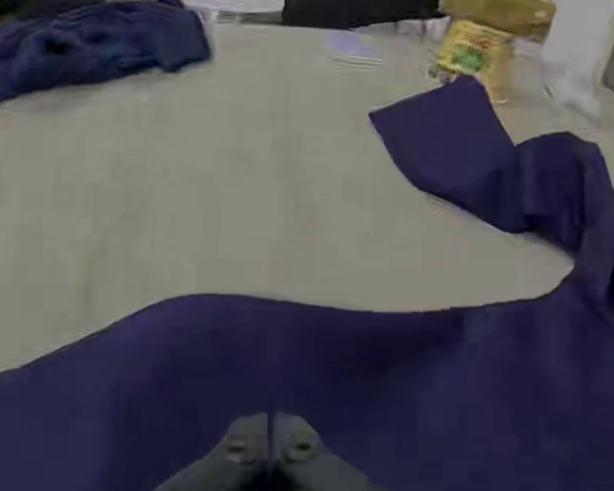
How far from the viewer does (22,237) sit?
0.265 m

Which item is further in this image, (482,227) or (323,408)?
(482,227)

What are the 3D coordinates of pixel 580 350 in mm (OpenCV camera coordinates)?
(176, 67, 246)

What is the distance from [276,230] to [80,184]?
16.2cm

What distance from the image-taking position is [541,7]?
0.474 metres

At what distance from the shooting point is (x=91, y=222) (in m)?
0.285

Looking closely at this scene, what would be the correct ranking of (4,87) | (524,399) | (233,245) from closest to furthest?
(524,399) → (233,245) → (4,87)

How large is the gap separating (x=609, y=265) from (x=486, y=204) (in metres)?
0.110

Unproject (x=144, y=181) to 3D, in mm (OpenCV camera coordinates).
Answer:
(-126, -50, 326)

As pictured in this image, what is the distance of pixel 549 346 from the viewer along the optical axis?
0.246 metres

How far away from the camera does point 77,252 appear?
0.262 meters

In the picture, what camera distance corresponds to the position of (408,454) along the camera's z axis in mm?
189

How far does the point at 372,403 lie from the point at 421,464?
38mm

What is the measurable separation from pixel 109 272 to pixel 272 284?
0.102 m

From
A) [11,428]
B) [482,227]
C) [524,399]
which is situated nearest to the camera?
[11,428]

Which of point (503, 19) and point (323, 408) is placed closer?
point (323, 408)

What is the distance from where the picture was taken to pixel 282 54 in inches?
23.29

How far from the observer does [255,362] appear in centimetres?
19.4

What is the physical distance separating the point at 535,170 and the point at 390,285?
0.164 m

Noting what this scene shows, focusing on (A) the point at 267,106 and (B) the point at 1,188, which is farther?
(A) the point at 267,106

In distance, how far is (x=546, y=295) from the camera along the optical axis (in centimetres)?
27.9

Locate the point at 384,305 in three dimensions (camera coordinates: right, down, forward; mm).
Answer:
(47, 36, 265)

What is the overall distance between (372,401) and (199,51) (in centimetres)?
49.3
